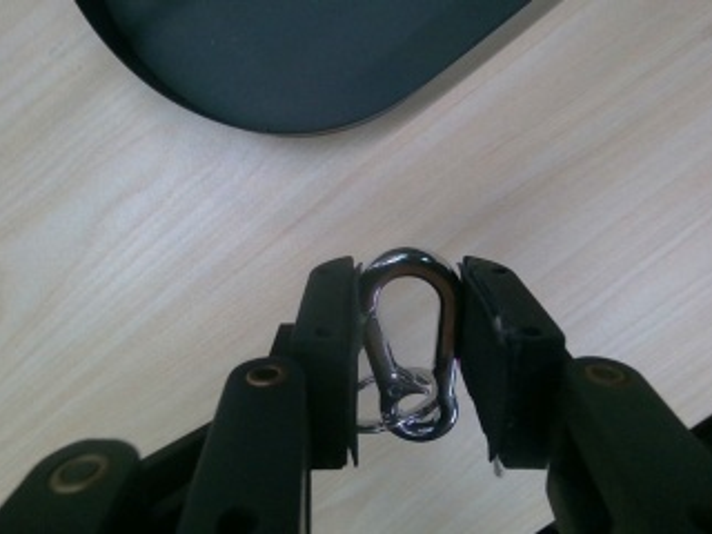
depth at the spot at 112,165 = 19 cm
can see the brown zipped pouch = Nope
